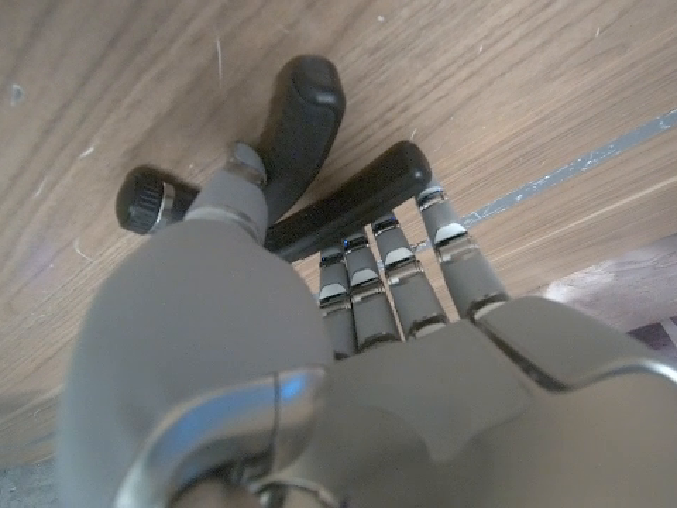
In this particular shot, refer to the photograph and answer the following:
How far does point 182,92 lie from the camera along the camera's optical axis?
0.093m

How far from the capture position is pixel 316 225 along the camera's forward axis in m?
0.124

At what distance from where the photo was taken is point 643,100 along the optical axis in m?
0.132

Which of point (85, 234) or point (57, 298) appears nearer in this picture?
point (85, 234)

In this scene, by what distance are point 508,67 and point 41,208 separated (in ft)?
0.549

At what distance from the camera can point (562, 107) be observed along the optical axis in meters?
0.126

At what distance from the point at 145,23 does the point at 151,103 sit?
0.020 meters

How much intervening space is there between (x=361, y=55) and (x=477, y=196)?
0.094 metres

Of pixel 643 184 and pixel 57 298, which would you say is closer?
pixel 57 298

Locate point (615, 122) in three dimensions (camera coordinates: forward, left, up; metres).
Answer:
(0.138, -0.126, 0.055)

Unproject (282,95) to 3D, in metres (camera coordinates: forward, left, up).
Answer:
(0.099, 0.017, 0.045)

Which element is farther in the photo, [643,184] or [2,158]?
[643,184]

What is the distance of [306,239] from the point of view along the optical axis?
12.6cm

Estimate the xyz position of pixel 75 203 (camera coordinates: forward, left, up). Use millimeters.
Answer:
(114, 92, 16)

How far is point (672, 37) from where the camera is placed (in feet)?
0.367

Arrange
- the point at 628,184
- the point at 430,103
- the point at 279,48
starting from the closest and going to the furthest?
1. the point at 279,48
2. the point at 430,103
3. the point at 628,184

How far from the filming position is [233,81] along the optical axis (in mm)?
94

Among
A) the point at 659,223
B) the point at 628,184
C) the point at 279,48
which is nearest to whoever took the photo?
the point at 279,48

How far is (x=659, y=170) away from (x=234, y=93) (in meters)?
0.227

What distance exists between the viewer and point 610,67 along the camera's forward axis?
0.381 ft

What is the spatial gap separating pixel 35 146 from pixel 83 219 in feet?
0.096

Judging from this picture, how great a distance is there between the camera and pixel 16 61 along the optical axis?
8.1cm

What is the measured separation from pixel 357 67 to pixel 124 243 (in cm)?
11.1
